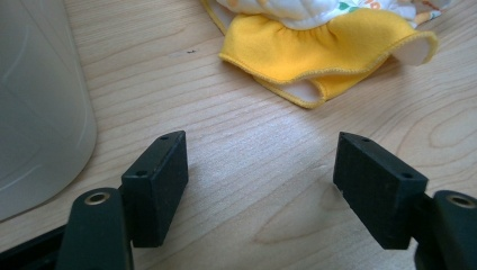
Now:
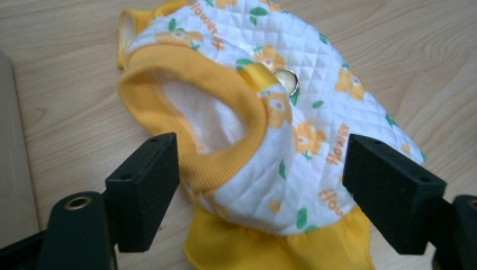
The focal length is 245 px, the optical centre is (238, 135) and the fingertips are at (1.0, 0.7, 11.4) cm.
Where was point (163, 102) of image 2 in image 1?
out of view
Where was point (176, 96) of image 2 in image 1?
out of view
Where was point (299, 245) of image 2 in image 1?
[346, 23]
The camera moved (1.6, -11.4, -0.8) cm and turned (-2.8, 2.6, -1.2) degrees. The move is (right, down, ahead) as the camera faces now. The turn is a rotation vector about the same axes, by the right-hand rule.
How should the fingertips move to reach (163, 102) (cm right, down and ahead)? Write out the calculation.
In image 1: out of view, so can't triangulate
Estimated depth ≈ 16.7 cm
Right of the camera = (x - centre x) * depth / focal length = (163 - 238) * 16.7 / 245 = -5.1 cm
Down from the camera = (y - centre y) * depth / focal length = (102 - 135) * 16.7 / 245 = -2.2 cm
Offset = (right, down, depth) - fingertips = (-5.1, -2.2, 16.7) - (1.0, 0.7, 11.4) = (-6.1, -2.9, 5.3) cm
Between the fingers? no
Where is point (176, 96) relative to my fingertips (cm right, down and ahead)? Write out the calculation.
In image 1: out of view, so can't triangulate
Estimated depth ≈ 16.8 cm
Right of the camera = (x - centre x) * depth / focal length = (176 - 238) * 16.8 / 245 = -4.3 cm
Down from the camera = (y - centre y) * depth / focal length = (96 - 135) * 16.8 / 245 = -2.7 cm
Offset = (right, down, depth) - fingertips = (-4.3, -2.7, 16.8) - (1.0, 0.7, 11.4) = (-5.3, -3.4, 5.4) cm
Between the fingers? no
